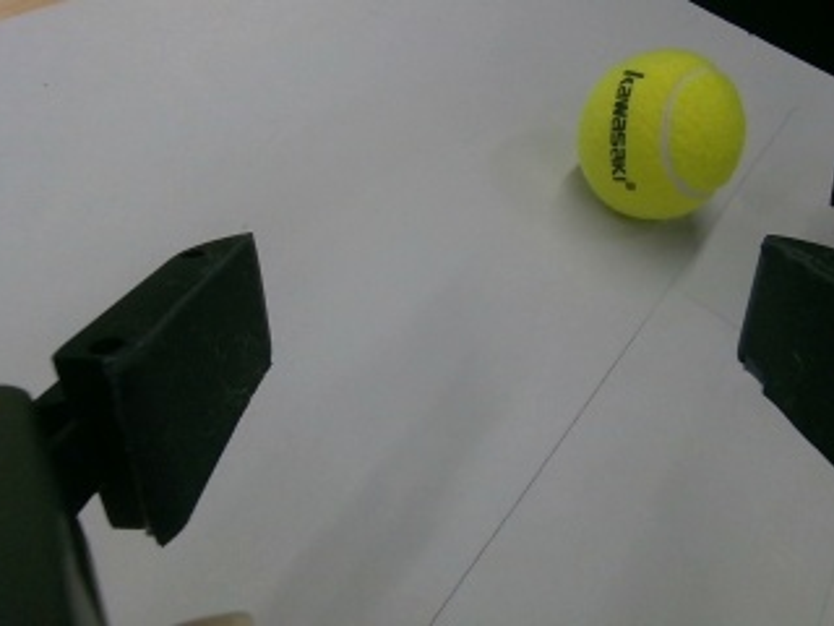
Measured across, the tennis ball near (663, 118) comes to 6 cm.
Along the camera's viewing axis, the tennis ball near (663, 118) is 21 cm out.
